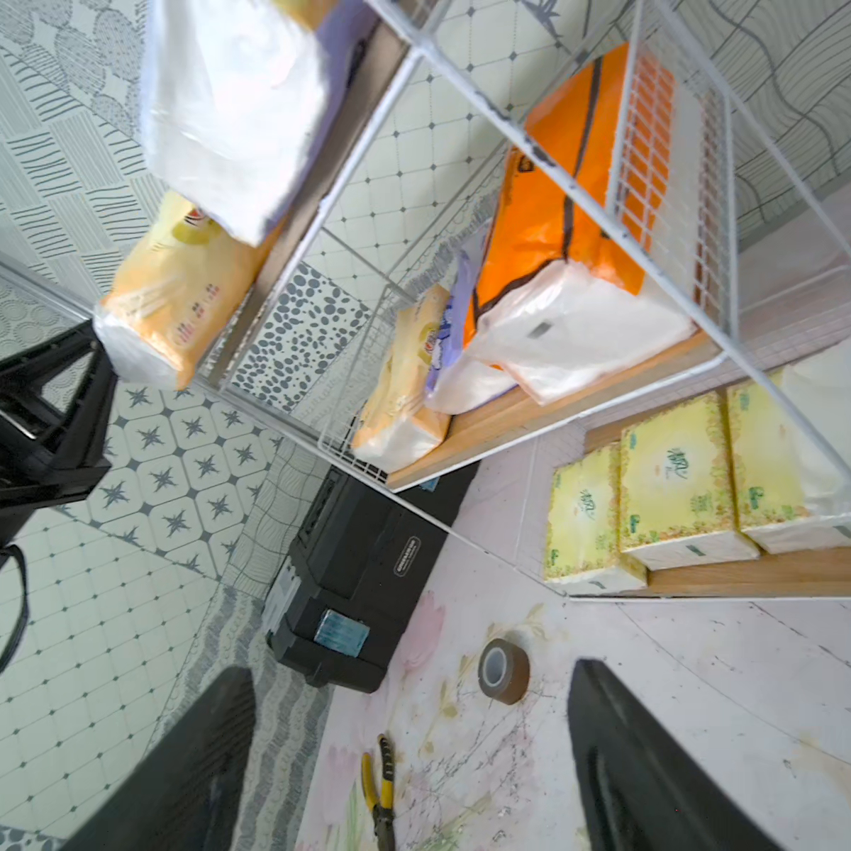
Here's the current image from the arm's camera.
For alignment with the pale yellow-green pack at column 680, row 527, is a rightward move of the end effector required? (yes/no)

yes

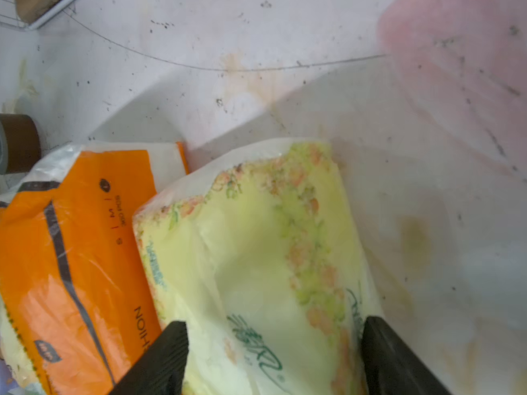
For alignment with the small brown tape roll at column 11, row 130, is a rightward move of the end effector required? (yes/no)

no

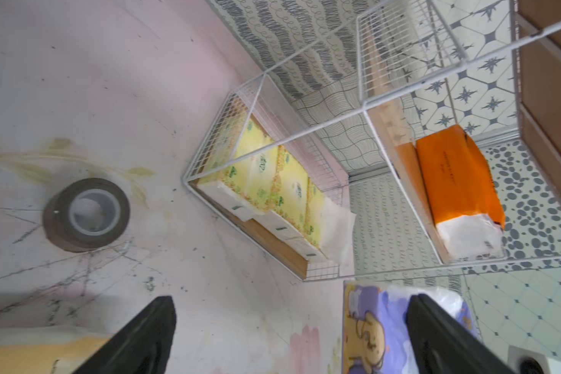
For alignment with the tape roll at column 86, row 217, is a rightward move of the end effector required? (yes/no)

no

